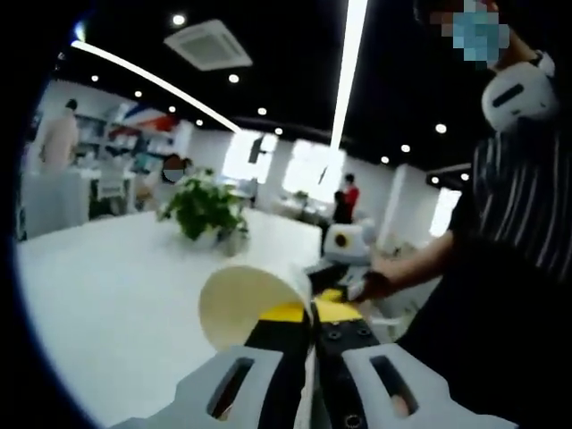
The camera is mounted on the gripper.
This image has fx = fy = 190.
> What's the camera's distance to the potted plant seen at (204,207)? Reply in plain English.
It's roughly 2.3 ft from the lens.
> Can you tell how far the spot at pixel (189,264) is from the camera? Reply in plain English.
The camera is 2.1 ft from the spot at pixel (189,264).
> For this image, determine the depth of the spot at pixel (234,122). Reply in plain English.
Roughly 16.6 ft.
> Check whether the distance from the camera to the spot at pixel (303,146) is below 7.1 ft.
No
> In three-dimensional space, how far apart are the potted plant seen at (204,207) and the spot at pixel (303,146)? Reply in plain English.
They're about 16.7 ft apart.
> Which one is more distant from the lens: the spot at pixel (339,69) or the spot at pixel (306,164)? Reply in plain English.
Looks like the spot at pixel (306,164).
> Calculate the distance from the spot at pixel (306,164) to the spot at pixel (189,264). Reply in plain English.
16.5 ft or so.
